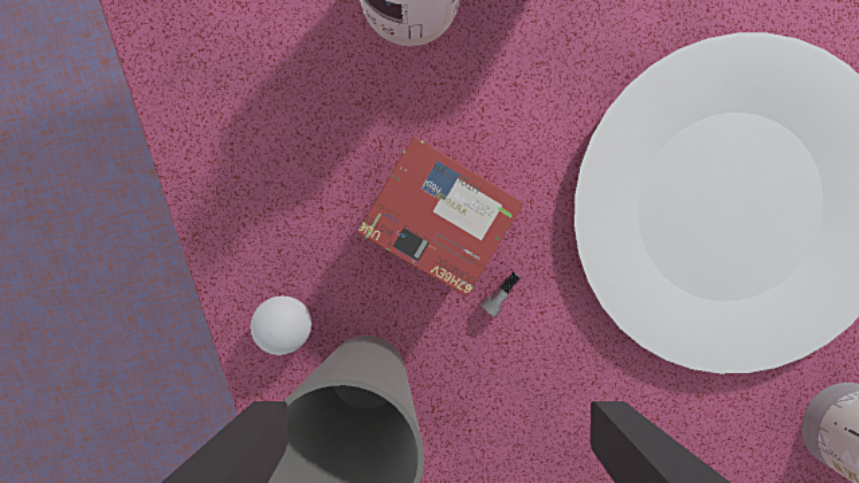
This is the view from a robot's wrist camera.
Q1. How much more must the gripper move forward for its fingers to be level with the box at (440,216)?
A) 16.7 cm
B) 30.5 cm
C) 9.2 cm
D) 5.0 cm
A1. A

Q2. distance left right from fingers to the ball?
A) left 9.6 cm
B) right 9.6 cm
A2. A

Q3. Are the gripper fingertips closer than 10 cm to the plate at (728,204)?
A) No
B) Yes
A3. A

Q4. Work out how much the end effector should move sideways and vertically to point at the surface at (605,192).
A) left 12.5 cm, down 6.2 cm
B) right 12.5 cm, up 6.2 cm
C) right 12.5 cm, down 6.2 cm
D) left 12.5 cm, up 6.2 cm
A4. B

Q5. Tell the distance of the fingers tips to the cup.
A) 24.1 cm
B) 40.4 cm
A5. A

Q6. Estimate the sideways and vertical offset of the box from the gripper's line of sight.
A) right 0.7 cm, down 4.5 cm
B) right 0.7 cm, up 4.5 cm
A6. B

